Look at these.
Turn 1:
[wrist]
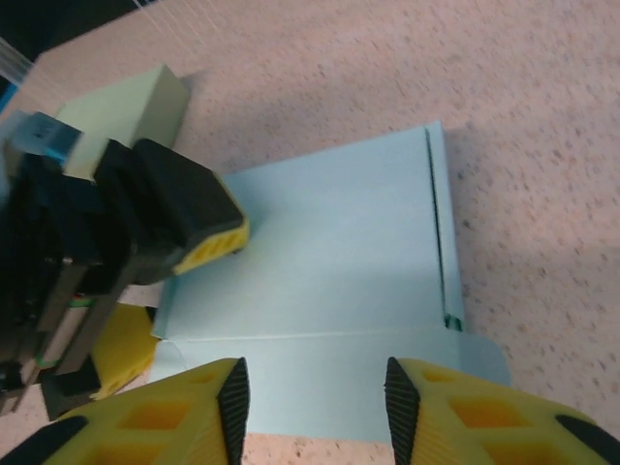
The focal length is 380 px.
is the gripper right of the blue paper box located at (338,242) No.
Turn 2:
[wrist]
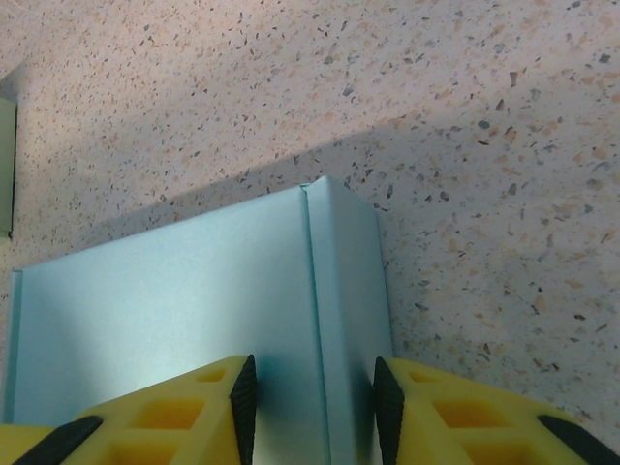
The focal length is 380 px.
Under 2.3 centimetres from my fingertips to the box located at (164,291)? No.
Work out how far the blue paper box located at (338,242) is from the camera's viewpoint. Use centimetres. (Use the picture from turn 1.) 18.2 centimetres.
